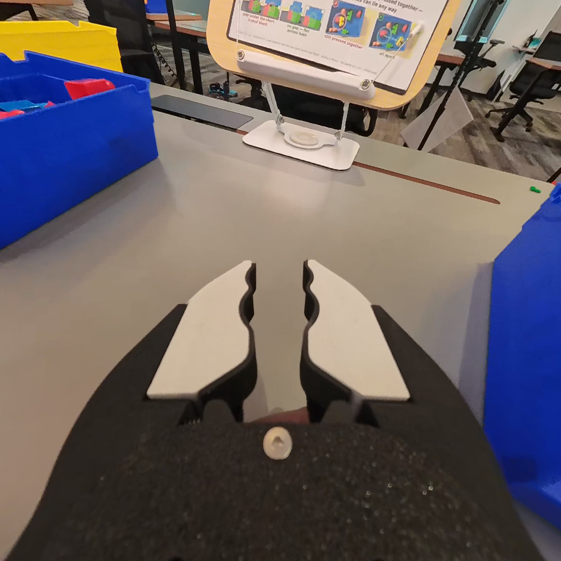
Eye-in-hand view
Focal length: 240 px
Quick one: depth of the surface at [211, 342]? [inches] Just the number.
3.0

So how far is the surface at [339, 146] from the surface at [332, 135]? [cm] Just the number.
4.7

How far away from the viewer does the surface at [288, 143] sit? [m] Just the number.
0.488

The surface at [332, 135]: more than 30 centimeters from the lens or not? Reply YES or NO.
YES

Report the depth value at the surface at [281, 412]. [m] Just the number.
0.176

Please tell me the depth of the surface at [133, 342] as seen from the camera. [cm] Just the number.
19.7

